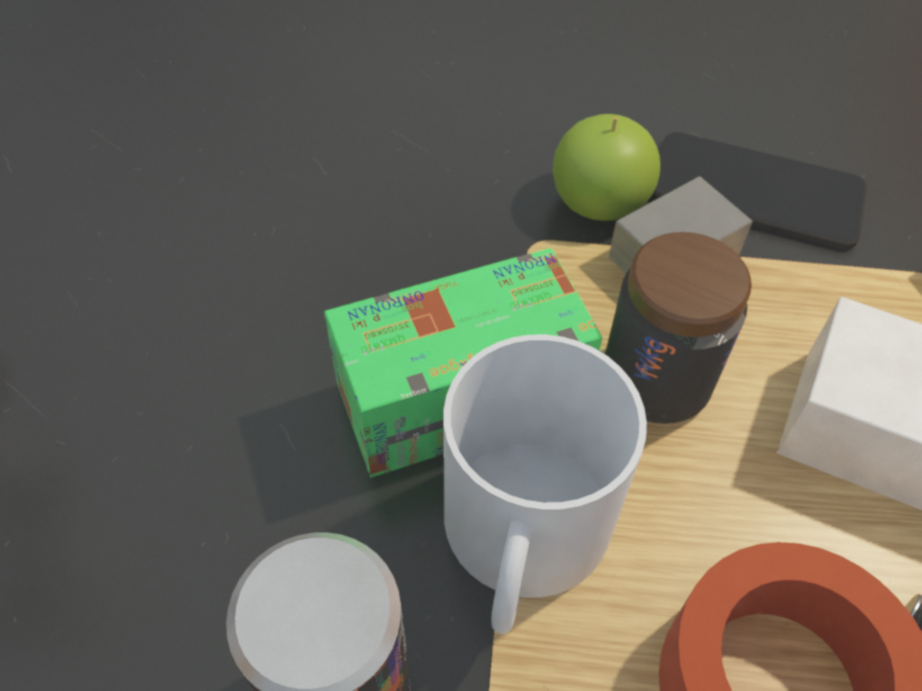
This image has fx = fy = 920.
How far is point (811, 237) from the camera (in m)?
0.62
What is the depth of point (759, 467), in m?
0.52
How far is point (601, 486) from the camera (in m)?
0.50
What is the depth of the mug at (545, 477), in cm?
47.9
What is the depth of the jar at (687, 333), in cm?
47.9
